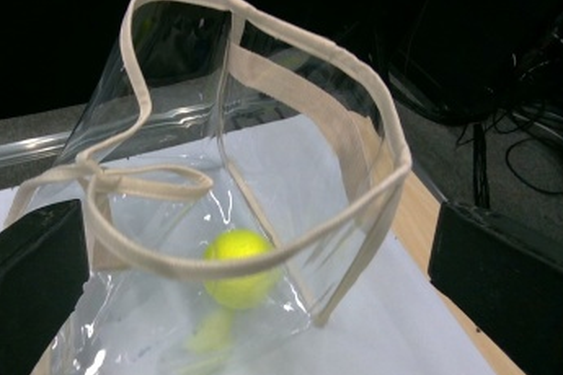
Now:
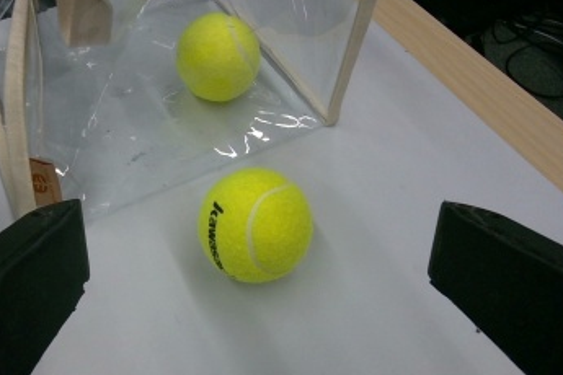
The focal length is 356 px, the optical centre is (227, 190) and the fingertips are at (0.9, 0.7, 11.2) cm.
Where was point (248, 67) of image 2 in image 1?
[263, 276]
